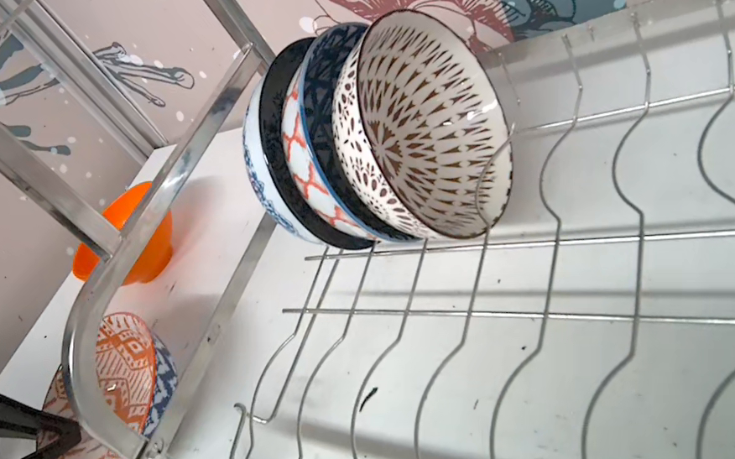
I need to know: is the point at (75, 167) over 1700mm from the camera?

No

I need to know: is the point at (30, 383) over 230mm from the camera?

Yes

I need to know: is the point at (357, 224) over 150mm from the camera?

Yes

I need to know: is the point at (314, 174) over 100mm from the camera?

Yes

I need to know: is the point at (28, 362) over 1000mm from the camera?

No

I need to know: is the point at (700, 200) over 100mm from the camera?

Yes

